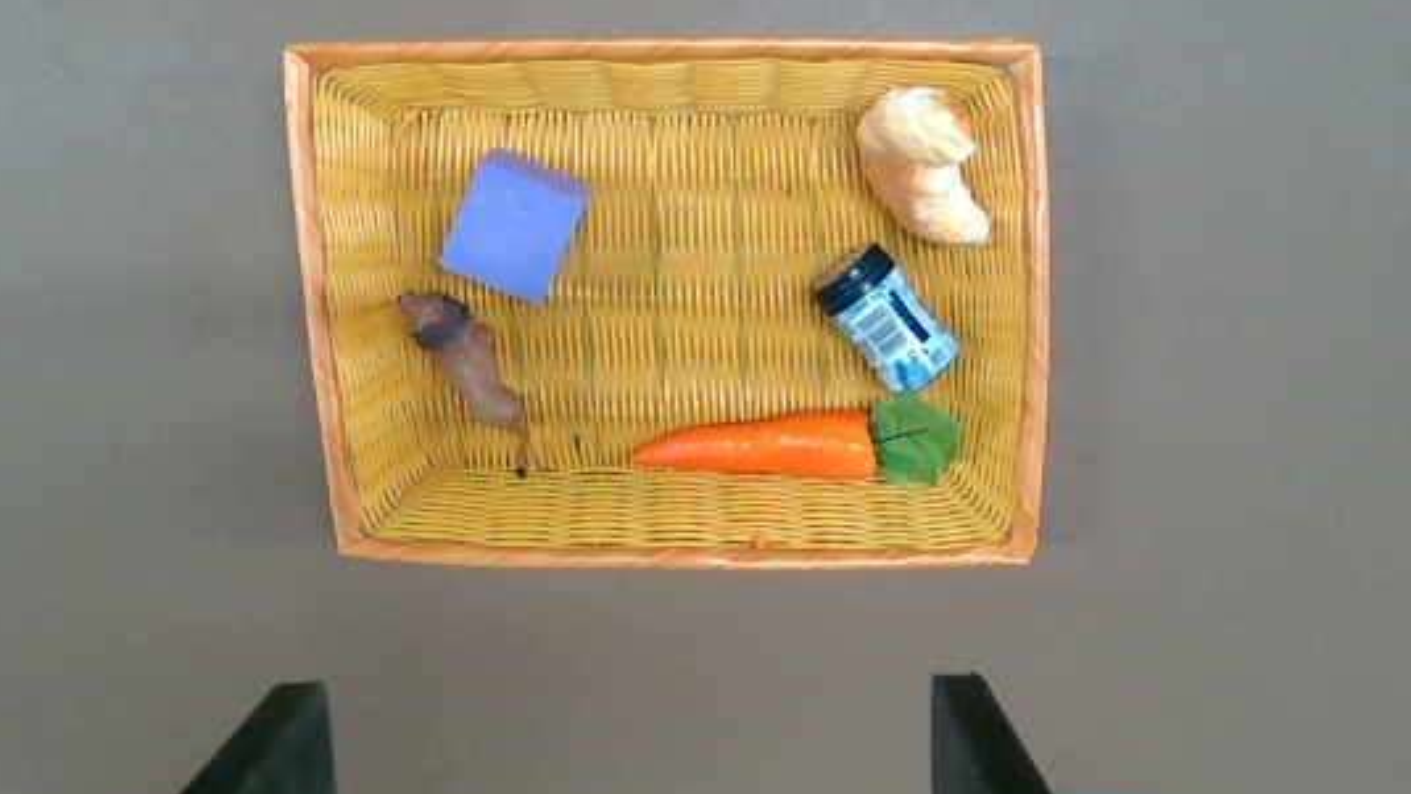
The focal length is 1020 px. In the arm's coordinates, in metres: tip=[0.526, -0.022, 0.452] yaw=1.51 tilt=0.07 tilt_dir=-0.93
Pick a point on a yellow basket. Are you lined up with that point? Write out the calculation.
Yellow basket: pixel (681, 317)
Spot straight below the gripper: (718, 299)
Error right in the picture ≈ -0.021 m
Error up in the picture ≈ -0.011 m
Picture right, in the arm's axes = (cos(yaw), sin(yaw)) = (cos(1.51), sin(1.51)) = (0.061, 0.998)
Picture up, in the arm's axes = (-sin(yaw), cos(yaw)) = (-0.998, 0.061)
Move = error right × picture right + error up × picture up = -0.021 × (0.061, 0.998) + (-0.011) × (-0.998, 0.061) = (0.010, -0.022) m
Goal = tip + move = (0.526, -0.022) + (0.010, -0.022) = (0.536, -0.044) m
Length of the move = √(0.010² + (-0.022)²) = 0.024 m
Lined up (within 0.02 m)? 0.024 ≥ 0.02, so no
